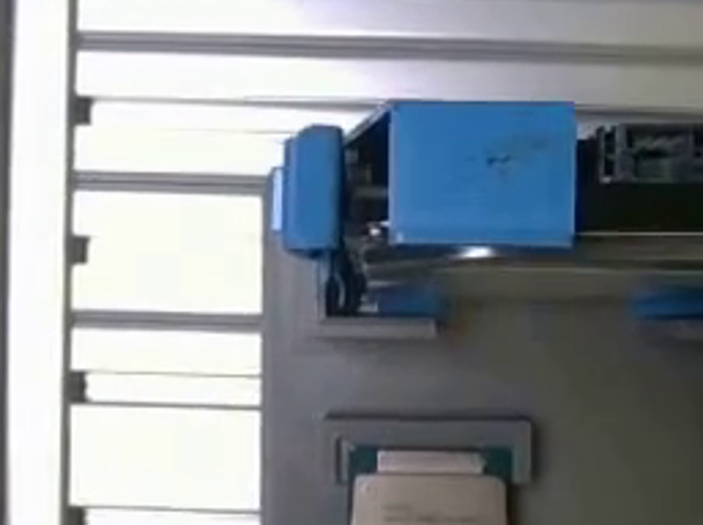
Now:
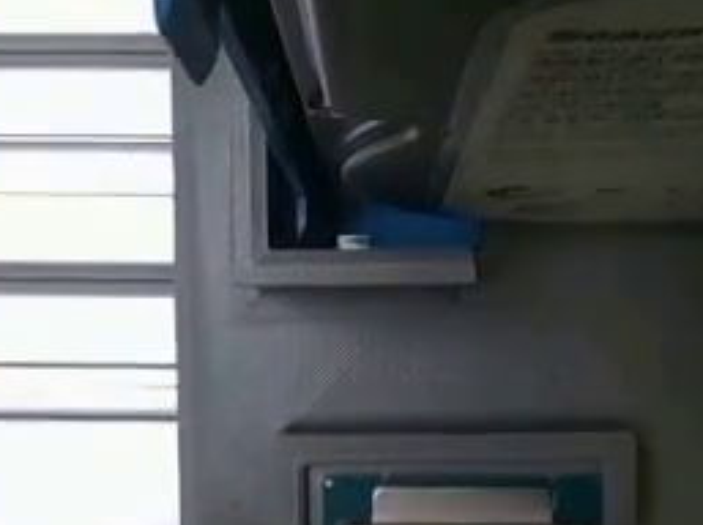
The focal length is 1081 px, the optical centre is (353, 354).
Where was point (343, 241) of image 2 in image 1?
[363, 307]
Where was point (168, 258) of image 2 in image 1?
[258, 310]
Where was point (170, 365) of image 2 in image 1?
[257, 375]
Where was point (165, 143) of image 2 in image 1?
[258, 238]
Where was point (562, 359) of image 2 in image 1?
[492, 378]
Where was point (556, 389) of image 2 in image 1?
[488, 396]
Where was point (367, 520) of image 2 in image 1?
[374, 470]
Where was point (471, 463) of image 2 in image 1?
[436, 438]
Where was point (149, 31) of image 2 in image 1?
[247, 173]
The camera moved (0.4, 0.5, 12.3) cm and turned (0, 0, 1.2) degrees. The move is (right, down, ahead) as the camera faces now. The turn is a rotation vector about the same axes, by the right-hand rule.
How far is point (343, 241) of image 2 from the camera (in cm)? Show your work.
In image 1: (363, 307)
Lens distortion: small
With the camera's turn undone = (363, 307) rotated by (0, 0, -1.2) degrees = (362, 307)
Parallax in y = 307 - 241 = 66 px
Pixels from centre = 307 - 354 = -47 px
Depth = (focal length × move down - pixels from centre × move ahead) / parallax = (1081 × 0.5 - (-47) × 12.3) / 66 = (540.5 - (-578.1)) / 66 = 1118.6 / 66 = 16.9 cm
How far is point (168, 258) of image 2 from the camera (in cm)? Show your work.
In image 1: (258, 310)
Lens distortion: small
With the camera's turn undone = (258, 310) rotated by (0, 0, -1.2) degrees = (257, 312)
Parallax in x = 257 - 168 = 89 px
Pixels from centre = 257 - 353 = -96 px
Depth = (focal length × move right - pixels from centre × move ahead) / parallax = (1081 × 0.4 - (-96) × 12.3) / 89 = (432.4 - (-1180.8)) / 89 = 1613.2 / 89 = 18.1 cm
